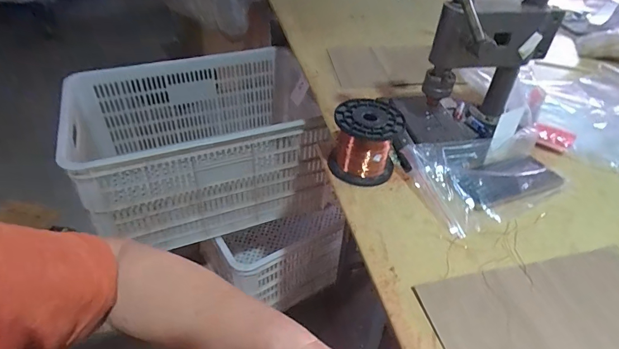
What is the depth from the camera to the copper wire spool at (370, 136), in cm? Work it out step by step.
Edge pixels: (365, 98), (365, 186)
Actual span parallel to the image plane ~ 12.8 cm
Apparent span = 186 - 98 = 88 px
Focal length ~ 380 px
Depth = focal length * actual span / apparent span = 380 * 12.8 / 88 = 55.3 cm
